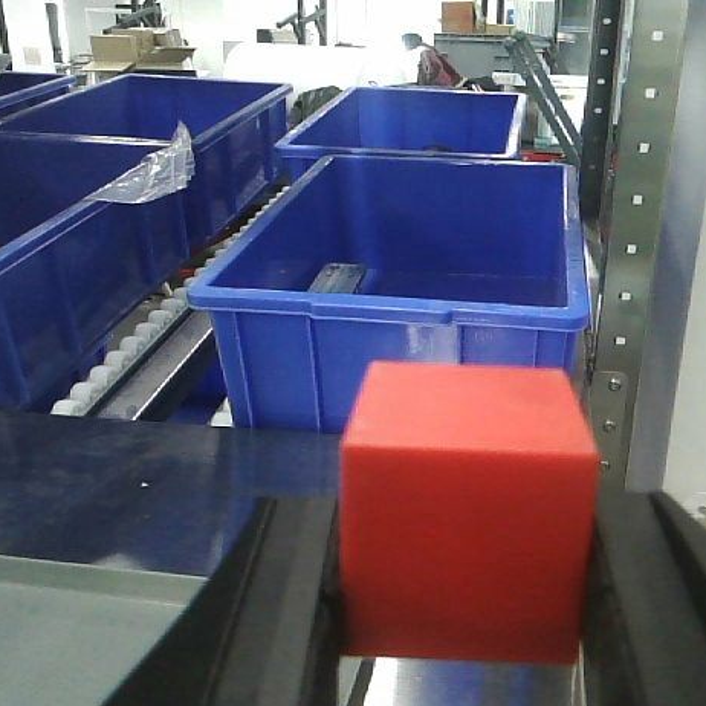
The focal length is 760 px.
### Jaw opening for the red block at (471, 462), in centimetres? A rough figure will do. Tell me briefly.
The red block at (471, 462) measures 3 centimetres across.

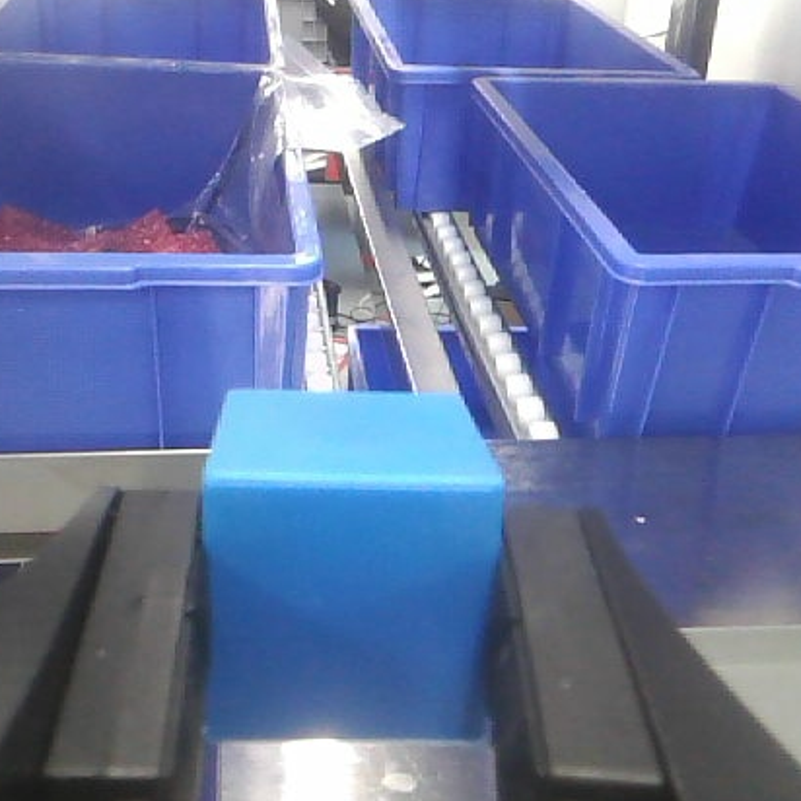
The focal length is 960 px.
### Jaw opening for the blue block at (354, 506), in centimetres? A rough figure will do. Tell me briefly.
The blue block at (354, 506) measures 3 centimetres across.

